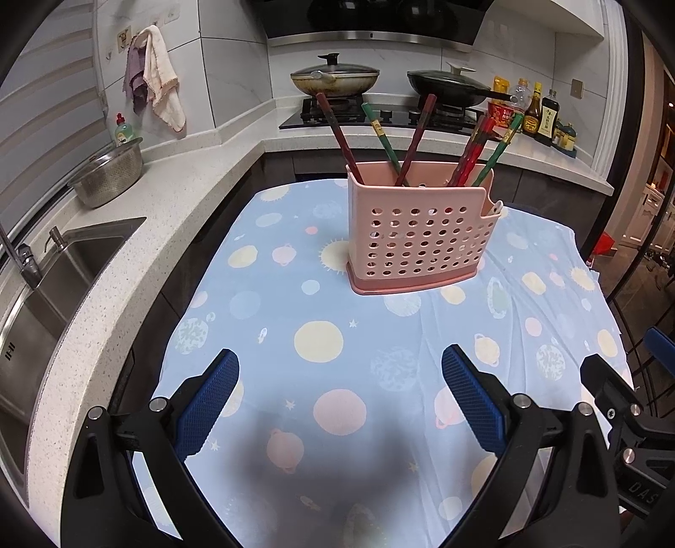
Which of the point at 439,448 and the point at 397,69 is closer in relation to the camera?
the point at 439,448

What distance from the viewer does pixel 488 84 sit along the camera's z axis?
842mm

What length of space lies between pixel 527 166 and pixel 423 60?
2.301ft

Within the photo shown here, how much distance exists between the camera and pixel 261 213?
0.452 metres

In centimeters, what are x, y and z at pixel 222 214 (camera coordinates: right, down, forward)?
(-23.0, -11.9, 47.4)

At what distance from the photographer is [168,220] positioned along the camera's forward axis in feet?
1.185

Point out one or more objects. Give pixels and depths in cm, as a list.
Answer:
- planet-print tablecloth [295, 304]: 31.1 cm
- pink perforated holder [416, 236]: 26.2 cm
- counter [177, 190]: 44.4 cm

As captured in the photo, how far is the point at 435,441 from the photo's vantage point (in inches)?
7.57

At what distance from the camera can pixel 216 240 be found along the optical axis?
17.85 inches

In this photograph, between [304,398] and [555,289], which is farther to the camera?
[555,289]

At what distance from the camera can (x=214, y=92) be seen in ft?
1.829

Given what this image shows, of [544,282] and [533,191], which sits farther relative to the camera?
[533,191]

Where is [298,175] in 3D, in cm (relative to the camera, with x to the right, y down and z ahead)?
(-11.6, -29.0, 72.6)

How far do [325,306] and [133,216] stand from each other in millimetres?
432

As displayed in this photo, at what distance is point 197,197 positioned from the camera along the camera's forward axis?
407 millimetres

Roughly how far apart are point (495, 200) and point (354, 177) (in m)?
0.713

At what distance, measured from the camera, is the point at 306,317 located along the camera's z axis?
11.68 inches

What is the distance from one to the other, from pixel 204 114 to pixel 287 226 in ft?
1.696
